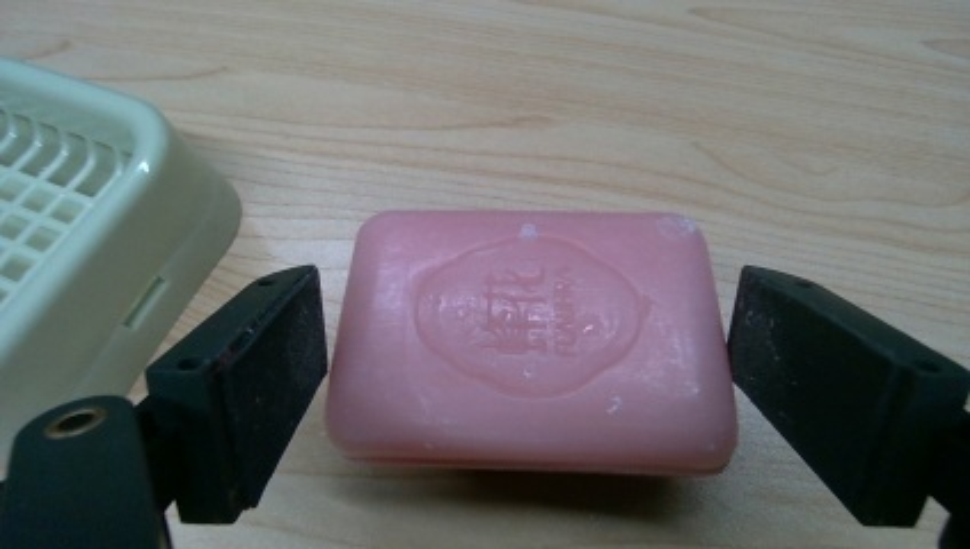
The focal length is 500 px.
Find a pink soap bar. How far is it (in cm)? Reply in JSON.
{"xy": [529, 355], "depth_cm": 7.9}
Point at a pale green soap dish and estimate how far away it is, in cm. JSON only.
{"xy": [120, 211], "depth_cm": 10.8}
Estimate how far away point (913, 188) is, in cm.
14.0
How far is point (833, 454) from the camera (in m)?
0.070
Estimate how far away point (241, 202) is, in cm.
14.6
